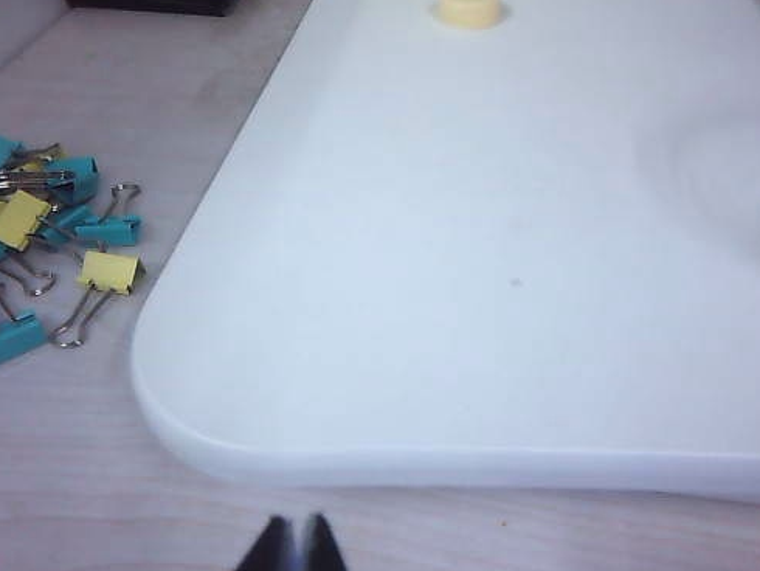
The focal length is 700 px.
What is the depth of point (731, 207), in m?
0.257
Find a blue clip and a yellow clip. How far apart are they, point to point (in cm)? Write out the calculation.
Blue clip: pixel (73, 191), depth: about 35.4 cm
Yellow clip: pixel (19, 221), depth: about 33.0 cm
Gap across the image: about 2.2 cm
Depth gap = 35.4 - 33.0 = 2.4 cm
Distance = sqrt(gap across the image^2 + depth gap^2) = sqrt(2.2^2 + 2.4^2) = 3.3 cm
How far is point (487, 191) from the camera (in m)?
0.269
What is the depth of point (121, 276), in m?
0.312
